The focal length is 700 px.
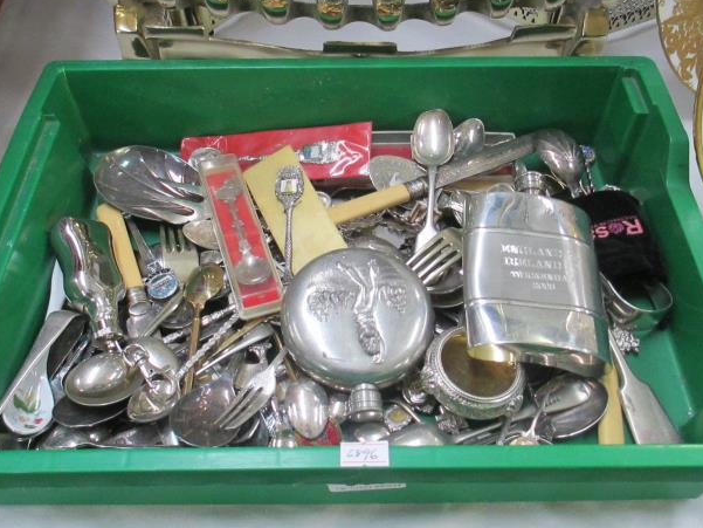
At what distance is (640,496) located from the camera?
49 cm

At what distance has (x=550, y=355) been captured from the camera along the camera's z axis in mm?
493

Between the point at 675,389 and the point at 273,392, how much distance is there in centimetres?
31

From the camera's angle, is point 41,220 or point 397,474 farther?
point 41,220

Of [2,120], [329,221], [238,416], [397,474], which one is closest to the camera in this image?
[397,474]

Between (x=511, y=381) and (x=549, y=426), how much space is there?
46mm

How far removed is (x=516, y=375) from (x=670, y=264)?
0.17 m

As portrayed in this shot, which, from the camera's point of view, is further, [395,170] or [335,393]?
[395,170]

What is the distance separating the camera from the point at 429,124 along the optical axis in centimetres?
65

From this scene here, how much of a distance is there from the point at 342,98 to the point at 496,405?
33 cm

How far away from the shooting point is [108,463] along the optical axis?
41cm

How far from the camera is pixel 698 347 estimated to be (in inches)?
20.8

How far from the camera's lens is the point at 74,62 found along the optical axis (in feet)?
2.05

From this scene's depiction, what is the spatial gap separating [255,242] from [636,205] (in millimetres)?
321

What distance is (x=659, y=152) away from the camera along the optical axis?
58cm

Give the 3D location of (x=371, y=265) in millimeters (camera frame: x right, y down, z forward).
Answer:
(15, 1, 532)

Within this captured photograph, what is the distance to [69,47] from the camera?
0.86m

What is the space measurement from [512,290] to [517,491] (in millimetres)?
136

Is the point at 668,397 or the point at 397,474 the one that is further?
the point at 668,397

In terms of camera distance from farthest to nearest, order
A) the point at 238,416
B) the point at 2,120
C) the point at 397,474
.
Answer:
the point at 2,120
the point at 238,416
the point at 397,474

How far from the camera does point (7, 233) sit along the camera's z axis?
54 cm

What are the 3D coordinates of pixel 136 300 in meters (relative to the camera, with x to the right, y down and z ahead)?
(-0.18, 0.03, 0.57)

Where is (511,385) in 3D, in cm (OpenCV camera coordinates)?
(11, 8, 49)
